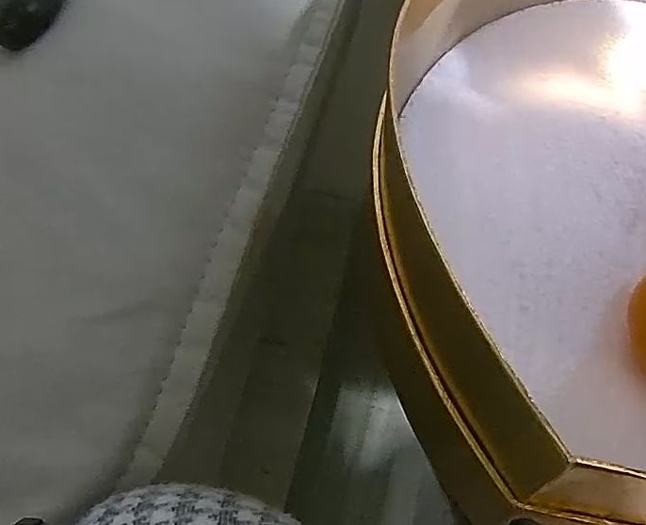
Tell me how far into the scene point (122,130) sits, measured from the camera. -> Approximately 30.3 centimetres
Estimate depth: point (210,502). -> Approximately 22.1 centimetres
Need depth of point (370,478) from the camera. -> Approximately 28.3 centimetres
Who's farther from the camera here, point (244,17) or point (543,309)? -> Point (244,17)
Would you say point (535,249) sits under 64 centimetres away from the camera? Yes or no? -> Yes
What depth would a depth sensor at the camera report for point (467,51)? -> Approximately 33.8 centimetres
